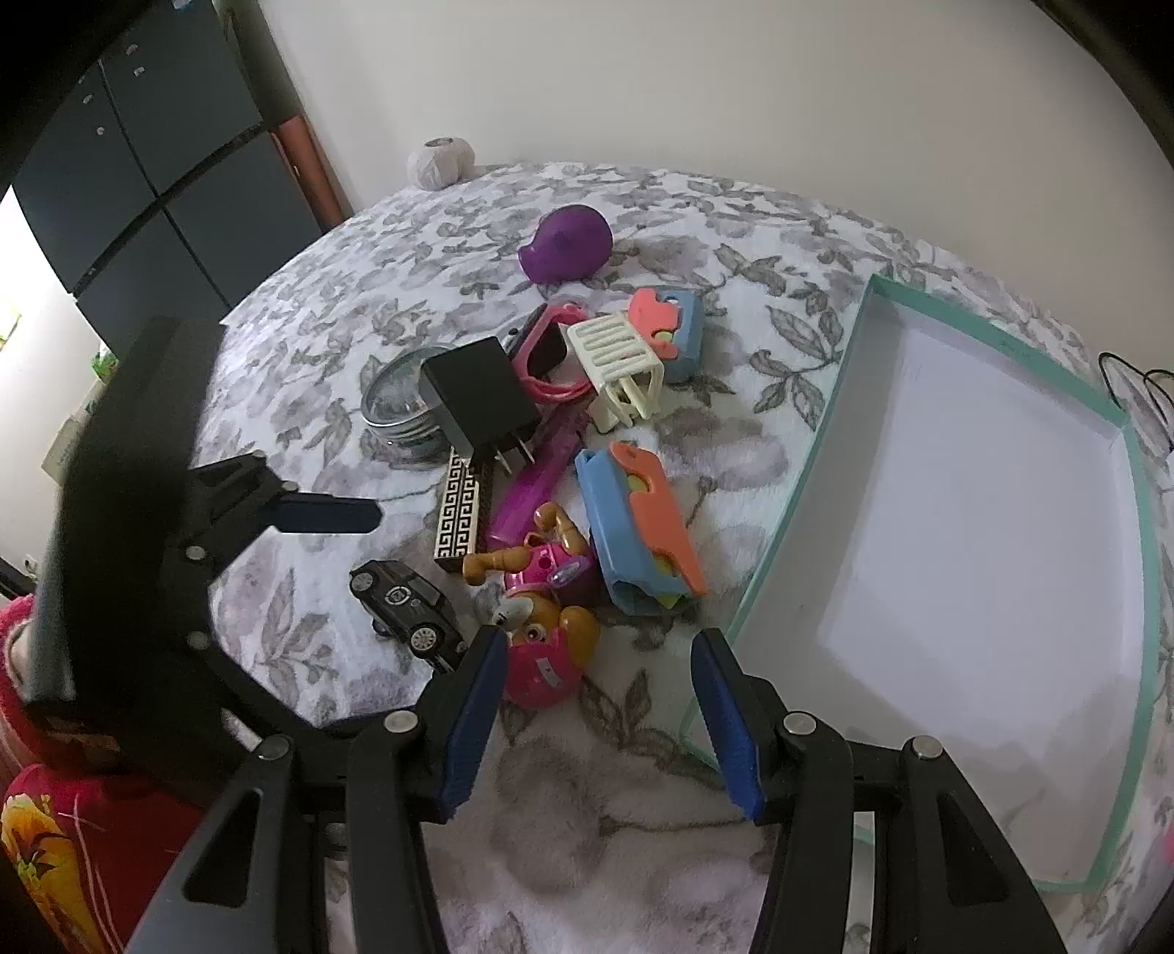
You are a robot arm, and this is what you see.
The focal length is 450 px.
Input: What distance is there between the black charger at (481, 401) and the black toy car at (406, 606)?
Output: 95 millimeters
Input: I'd like the real length of the blue-and-orange toy at (639, 529), please.
Output: 67 millimeters
Input: What's the distance to the purple toy at (569, 243) from the camera position?
Output: 277 millimeters
Input: Distance between the blue-and-orange toy at (639, 529) and the teal-rimmed white tray at (966, 550) please
Output: 154 millimeters
Input: Depth check: which is nearer the camera, the black toy car or the black charger?
Output: the black toy car
